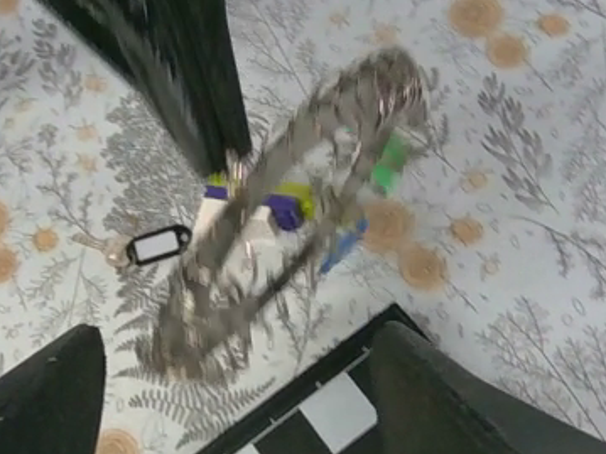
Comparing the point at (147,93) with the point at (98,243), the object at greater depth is the point at (98,243).
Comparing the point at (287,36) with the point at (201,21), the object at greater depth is the point at (287,36).
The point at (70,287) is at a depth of 52 centimetres.
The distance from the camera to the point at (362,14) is 58 centimetres.
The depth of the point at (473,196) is 50 centimetres.
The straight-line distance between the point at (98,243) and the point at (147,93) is 36 centimetres.
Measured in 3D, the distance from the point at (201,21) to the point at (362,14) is 43 centimetres.
